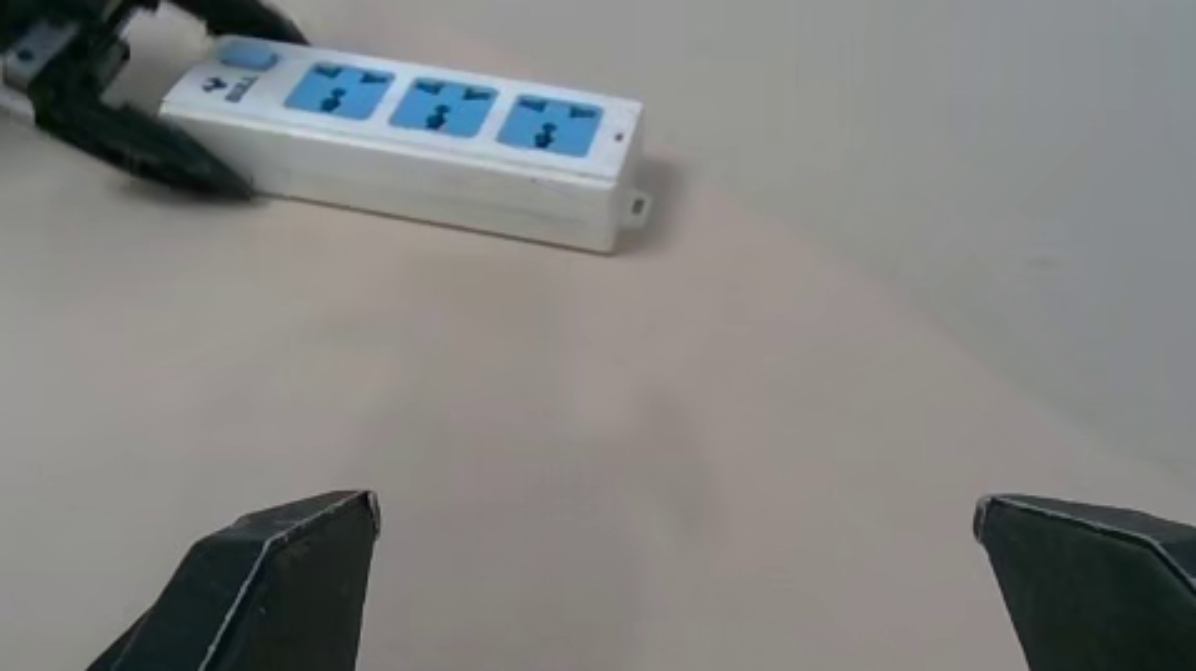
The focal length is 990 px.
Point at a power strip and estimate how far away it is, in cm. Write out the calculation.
Pixel: (419, 143)
Opposite edges: (165, 98), (631, 179)
Size in pixels = √((631 - 165)² + (179 - 98)²) = 473 px
Actual size ≈ 17.5 cm
Depth = focal length · actual size / size in pixels = 990 · 17.5 / 473 = 36.6 cm
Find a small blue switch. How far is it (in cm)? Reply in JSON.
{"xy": [246, 56], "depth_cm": 38.7}
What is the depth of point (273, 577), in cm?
7.4
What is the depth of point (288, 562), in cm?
7.7
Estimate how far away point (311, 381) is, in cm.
32.0
